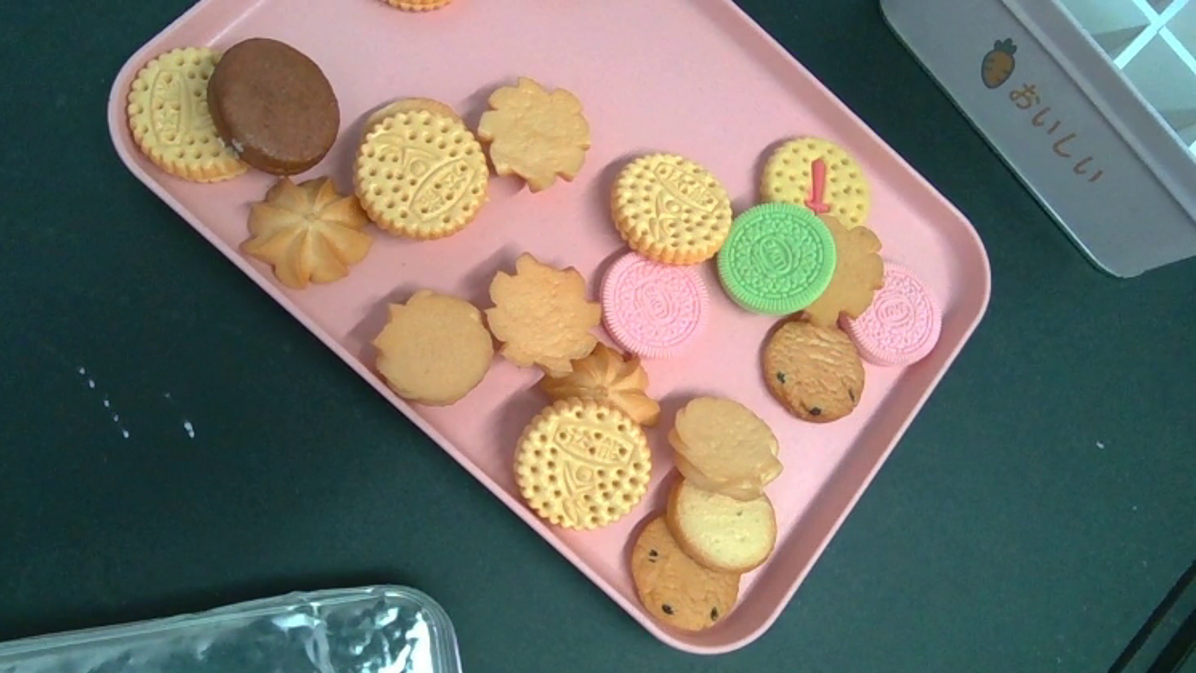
- Assess: is the pale pink cookie at (654, 297) too wide for a finger spread of 0.028 metres? (Y/N)
- Y
- From the dark brown cookie at (273, 100) to the white compartment box at (1066, 72): what is the 3D move in camera-relative left/right, up/down and forward/back? Use m. No need to be exact.
- right 0.30 metres, up 0.03 metres, forward 0.04 metres
- With respect to the image's vertical axis, is the pale pink cookie at (654, 297) displaced down or up from the pink tray at (693, 88)?
- down
- Which direction, right or left, would a robot push the white compartment box at (1066, 72) to get it to the pale pink cookie at (654, 297)?
- left
- Keeping the pink tray at (693, 88) where it is, which way must the dark brown cookie at (273, 100) be moved to reach it, right or left?
- right
